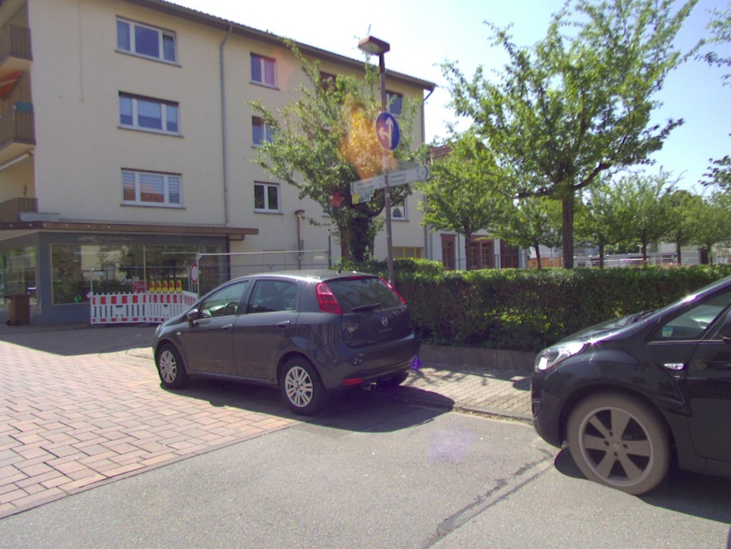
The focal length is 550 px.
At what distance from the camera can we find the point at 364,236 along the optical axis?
10.6 metres

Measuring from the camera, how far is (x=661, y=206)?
23.7 m

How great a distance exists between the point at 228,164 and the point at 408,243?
1138 centimetres

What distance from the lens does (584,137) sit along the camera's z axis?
25.1 feet

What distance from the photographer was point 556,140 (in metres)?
7.22

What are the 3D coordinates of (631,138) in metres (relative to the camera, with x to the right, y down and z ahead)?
(3.72, -1.84, 7.69)

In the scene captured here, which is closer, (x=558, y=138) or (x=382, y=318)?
(x=382, y=318)

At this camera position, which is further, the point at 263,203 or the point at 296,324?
the point at 263,203

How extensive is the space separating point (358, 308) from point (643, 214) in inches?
859

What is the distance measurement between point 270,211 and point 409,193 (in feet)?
51.9

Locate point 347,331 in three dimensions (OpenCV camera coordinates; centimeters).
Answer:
(-18, 57, 563)

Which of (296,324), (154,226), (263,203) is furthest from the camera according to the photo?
(263,203)

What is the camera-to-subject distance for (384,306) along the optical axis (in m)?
5.96

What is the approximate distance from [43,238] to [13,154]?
11.4 ft

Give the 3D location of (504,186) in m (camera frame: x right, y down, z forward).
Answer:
(2.10, -1.28, 8.29)

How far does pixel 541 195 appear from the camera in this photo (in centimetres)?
811

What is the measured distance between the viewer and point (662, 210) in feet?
77.6

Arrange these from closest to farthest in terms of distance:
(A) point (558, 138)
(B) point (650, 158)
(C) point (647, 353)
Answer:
1. (C) point (647, 353)
2. (B) point (650, 158)
3. (A) point (558, 138)

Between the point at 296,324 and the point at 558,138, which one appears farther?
the point at 558,138

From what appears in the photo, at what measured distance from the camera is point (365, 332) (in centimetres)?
574

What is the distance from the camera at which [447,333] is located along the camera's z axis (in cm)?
844

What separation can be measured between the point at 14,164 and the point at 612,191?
20505mm

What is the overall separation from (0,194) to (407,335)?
2239 centimetres
